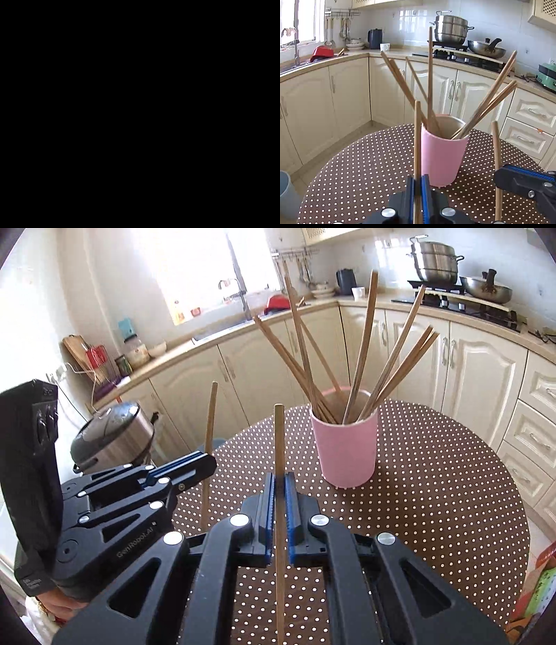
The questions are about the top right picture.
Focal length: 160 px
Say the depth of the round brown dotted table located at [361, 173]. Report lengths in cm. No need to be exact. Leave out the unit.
31
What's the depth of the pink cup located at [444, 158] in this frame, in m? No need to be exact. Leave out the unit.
0.25
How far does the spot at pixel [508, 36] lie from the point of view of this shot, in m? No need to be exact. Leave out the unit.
1.24
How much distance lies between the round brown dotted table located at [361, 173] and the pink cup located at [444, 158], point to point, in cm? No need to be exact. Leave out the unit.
18
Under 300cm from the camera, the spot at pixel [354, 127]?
yes
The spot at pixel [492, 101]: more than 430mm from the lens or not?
no
